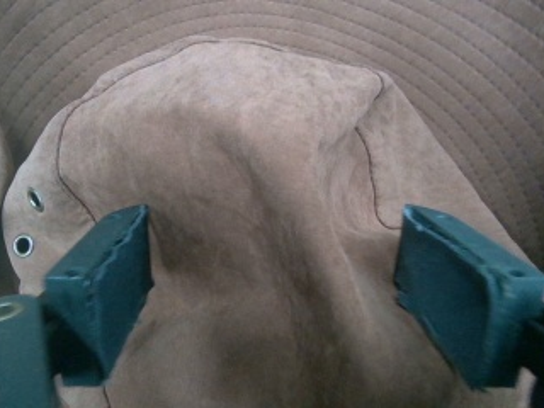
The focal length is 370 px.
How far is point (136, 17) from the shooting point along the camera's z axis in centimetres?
19.9

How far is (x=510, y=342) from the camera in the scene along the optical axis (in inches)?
2.75

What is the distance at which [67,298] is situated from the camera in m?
0.06

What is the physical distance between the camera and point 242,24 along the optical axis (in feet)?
0.70

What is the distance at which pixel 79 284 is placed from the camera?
6.1cm

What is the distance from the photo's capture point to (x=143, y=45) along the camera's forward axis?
0.20 meters

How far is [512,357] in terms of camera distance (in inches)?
2.78

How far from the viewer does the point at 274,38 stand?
215mm

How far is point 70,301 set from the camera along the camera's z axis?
62 mm
